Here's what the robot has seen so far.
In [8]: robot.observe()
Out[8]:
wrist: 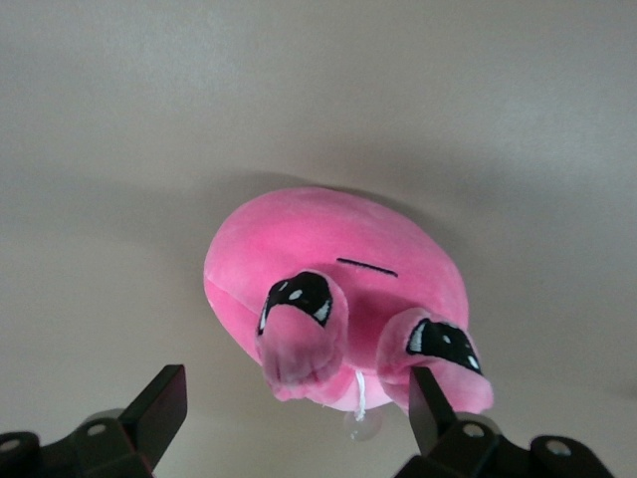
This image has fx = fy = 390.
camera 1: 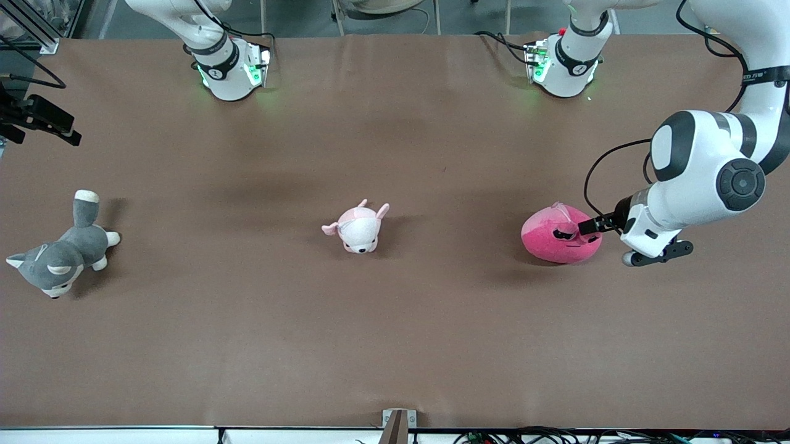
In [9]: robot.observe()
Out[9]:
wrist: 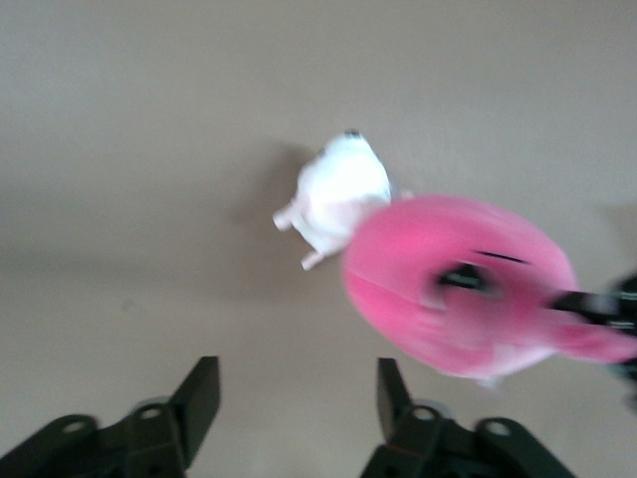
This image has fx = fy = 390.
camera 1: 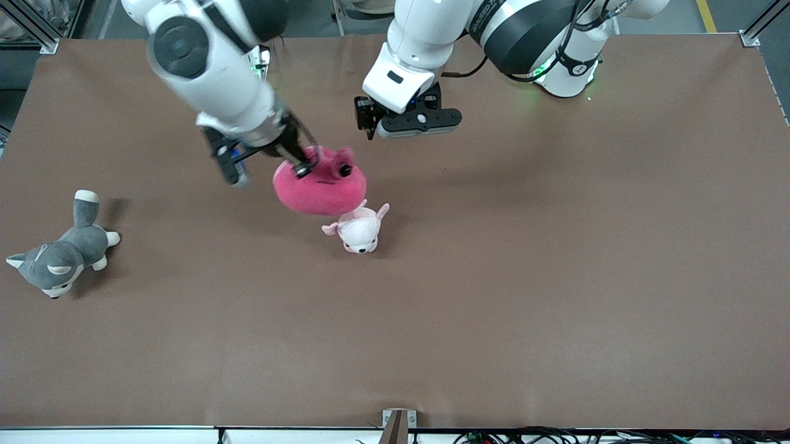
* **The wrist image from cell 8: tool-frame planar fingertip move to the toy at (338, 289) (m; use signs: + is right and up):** 0.019, 0.038
